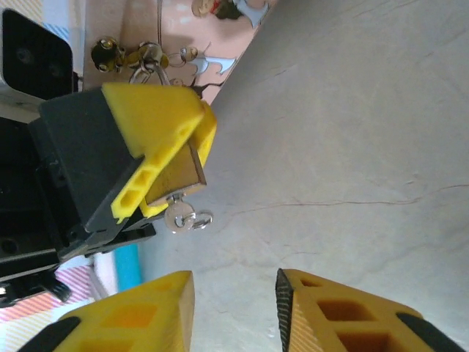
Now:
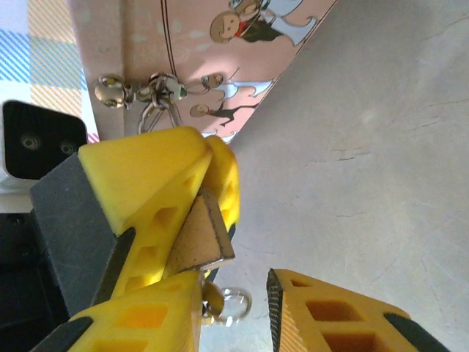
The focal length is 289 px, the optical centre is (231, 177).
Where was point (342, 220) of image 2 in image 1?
[278, 121]
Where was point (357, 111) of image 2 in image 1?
[286, 34]
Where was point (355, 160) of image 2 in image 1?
[285, 72]
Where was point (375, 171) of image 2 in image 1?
[298, 76]
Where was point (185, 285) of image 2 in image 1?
on the gripper
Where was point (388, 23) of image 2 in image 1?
out of view
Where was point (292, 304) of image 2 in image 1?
on the gripper
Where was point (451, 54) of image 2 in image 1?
out of view
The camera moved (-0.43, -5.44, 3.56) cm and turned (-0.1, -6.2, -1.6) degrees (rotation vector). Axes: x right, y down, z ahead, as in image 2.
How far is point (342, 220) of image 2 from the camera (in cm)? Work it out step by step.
Match in image 1: (278, 121)
Lens distortion: small
Without the rotation = (278, 121) rotated by (0.1, 6.2, 1.6) degrees = (312, 121)
Shift in y = 121 - 220 = -99 px
Pixels from centre = 121 - 177 = -56 px
Depth = (focal length × move down - pixels from centre × move ahead) / shift = (289 × (-5.44) - (-56) × 3.56) / (-99) = (-1572.16 - (-199.36)) / (-99) = -1372.8 / (-99) = 13.9 cm
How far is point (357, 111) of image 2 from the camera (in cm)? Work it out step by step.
Match in image 1: (286, 34)
Lens distortion: small
Without the rotation = (286, 34) rotated by (0.1, 6.2, 1.6) degrees = (323, 31)
Shift in y = 31 - 111 = -80 px
Pixels from centre = 31 - 177 = -146 px
Depth = (focal length × move down - pixels from centre × move ahead) / shift = (289 × (-5.44) - (-146) × 3.56) / (-80) = (-1572.16 - (-519.76)) / (-80) = -1052.4 / (-80) = 13.2 cm
